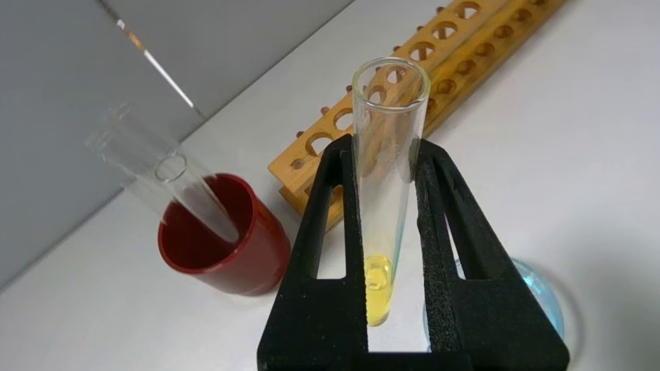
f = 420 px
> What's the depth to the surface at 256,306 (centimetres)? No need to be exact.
The camera sees the surface at 256,306 at a depth of 37 cm.
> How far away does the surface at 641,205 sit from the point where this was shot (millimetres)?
The surface at 641,205 sits 316 mm from the camera.
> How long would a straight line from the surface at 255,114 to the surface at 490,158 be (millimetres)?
Between the surface at 255,114 and the surface at 490,158, the distance is 263 mm.
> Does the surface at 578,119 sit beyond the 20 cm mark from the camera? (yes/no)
Yes
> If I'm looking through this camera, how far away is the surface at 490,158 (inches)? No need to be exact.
From the lens, the surface at 490,158 is about 15 in away.
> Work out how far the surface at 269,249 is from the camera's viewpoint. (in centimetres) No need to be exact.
The range from the camera to the surface at 269,249 is 34 cm.
